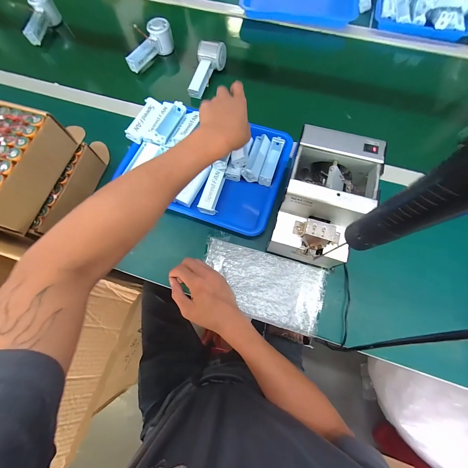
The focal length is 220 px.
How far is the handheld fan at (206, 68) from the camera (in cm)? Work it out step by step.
Edge pixels: (214, 41), (200, 99)
True size ≈ 15.3 cm
Size in the image = √((214 - 200)² + (99 - 41)²) = 60 px
Distance = focal length · true size / size in the image = 220 · 15.3 / 60 = 56.1 cm
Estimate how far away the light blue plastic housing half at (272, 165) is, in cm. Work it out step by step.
Edge pixels: (279, 137), (263, 185)
True size ≈ 10.8 cm
Size in the image = √((279 - 263)² + (185 - 137)²) = 51 px
Distance = focal length · true size / size in the image = 220 · 10.8 / 51 = 46.6 cm
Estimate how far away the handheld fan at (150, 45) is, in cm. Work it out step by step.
Edge pixels: (125, 58), (171, 30)
True size ≈ 14.3 cm
Size in the image = √((171 - 125)² + (58 - 30)²) = 54 px
Distance = focal length · true size / size in the image = 220 · 14.3 / 54 = 58.3 cm
